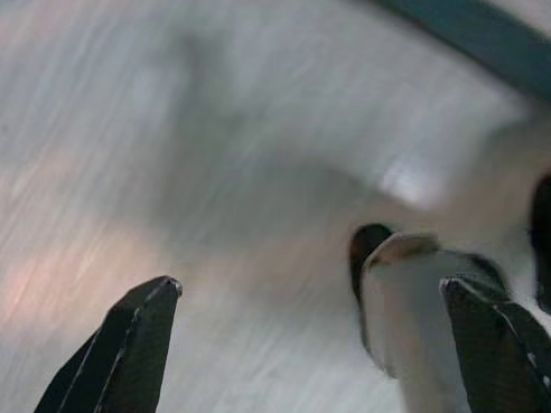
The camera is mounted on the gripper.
Question: What's the z-distance of pixel x=94, y=16 from the camera?
Answer: 64.9 centimeters.

Question: Calculate the distance from the blurred pale floor @ x=143, y=122 to pixel x=204, y=122.
Answer: 8.7 centimeters.

Question: What's the distance from my viewpoint to the blurred pale floor @ x=143, y=122?
Answer: 65.2 centimeters.

Question: Compute the depth of pixel x=510, y=12 in camera coordinates.
Answer: 60.0 centimeters.

